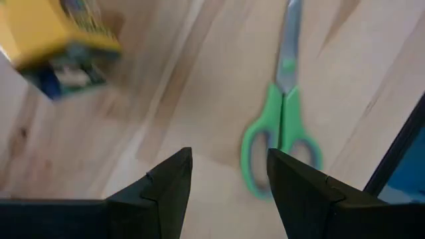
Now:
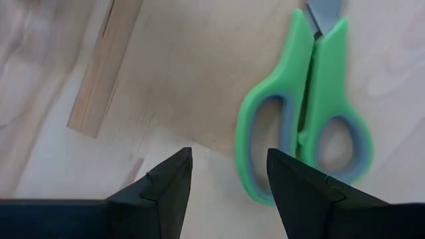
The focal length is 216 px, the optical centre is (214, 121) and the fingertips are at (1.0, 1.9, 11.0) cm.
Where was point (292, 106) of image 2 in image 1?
[274, 136]
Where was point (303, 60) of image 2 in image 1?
[276, 109]
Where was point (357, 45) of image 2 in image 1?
[307, 100]
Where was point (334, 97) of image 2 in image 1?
[296, 126]
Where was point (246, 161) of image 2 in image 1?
[250, 171]
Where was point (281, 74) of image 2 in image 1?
[265, 117]
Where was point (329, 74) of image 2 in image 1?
[292, 117]
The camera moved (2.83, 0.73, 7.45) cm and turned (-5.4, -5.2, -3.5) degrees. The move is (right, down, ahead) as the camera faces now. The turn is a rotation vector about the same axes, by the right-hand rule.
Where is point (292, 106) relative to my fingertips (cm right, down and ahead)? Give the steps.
Match in image 1: (274, 136)
Lens distortion: small
With the camera's turn undone = (274, 136) rotated by (5.4, 5.2, 3.5) degrees = (295, 120)
Parallax in y = 120 − 106 = 14 px
Pixels from centre = 120 − 121 = -1 px
Depth = (focal length × move down − pixels from centre × move ahead) / parallax = (216 × 0.73 − (-1) × 7.45) / 14 = (157.68 − (-7.45)) / 14 = 165.13 / 14 = 11.8 cm
Right of the camera = (x − centre x) × depth / focal length = (292 − 214) × 11.8 / 216 = 4.3 cm
Down from the camera = (y − centre y) × depth / focal length = (106 − 121) × 11.8 / 216 = -0.8 cm
Offset = (right, down, depth) − fingertips = (4.3, -0.8, 11.8) − (1.0, 1.9, 11.0) = (3.3, -2.7, 0.8) cm
Between the fingers? no
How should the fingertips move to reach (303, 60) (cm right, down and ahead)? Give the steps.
Match in image 1: (276, 109)
Lens distortion: small
With the camera's turn undone = (276, 109) rotated by (5.4, 5.2, 3.5) degrees = (300, 92)
Parallax in y = 92 − 60 = 32 px
Pixels from centre = 92 − 121 = -29 px
Depth = (focal length × move down − pixels from centre × move ahead) / parallax = (216 × 0.73 − (-29) × 7.45) / 32 = (157.68 − (-216.05)) / 32 = 373.73 / 32 = 11.7 cm
Right of the camera = (x − centre x) × depth / focal length = (303 − 214) × 11.7 / 216 = 4.8 cm
Down from the camera = (y − centre y) × depth / focal length = (60 − 121) × 11.7 / 216 = -3.3 cm
Offset = (right, down, depth) − fingertips = (4.8, -3.3, 11.7) − (1.0, 1.9, 11.0) = (3.8, -5.2, 0.7) cm
Between the fingers? no
